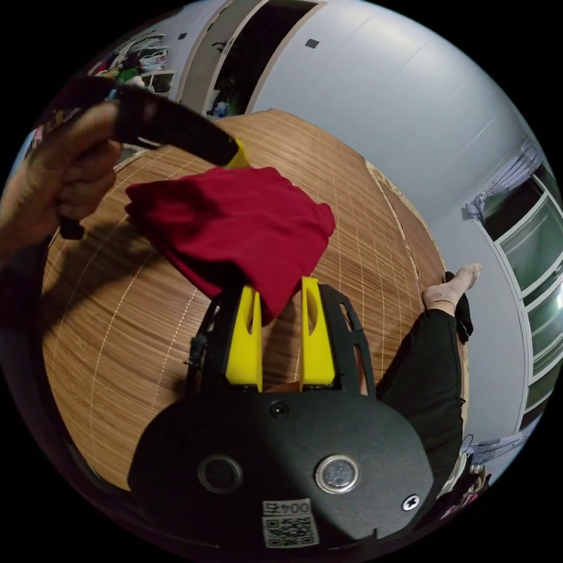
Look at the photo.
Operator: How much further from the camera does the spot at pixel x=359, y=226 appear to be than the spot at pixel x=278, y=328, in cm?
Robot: 20.0
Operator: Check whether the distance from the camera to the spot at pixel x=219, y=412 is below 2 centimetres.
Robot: No.
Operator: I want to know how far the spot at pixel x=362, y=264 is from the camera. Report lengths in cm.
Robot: 32.4
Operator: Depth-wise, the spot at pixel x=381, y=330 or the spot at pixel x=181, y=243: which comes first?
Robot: spot at pixel x=181, y=243
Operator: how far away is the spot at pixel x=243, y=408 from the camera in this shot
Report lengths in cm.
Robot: 4.5
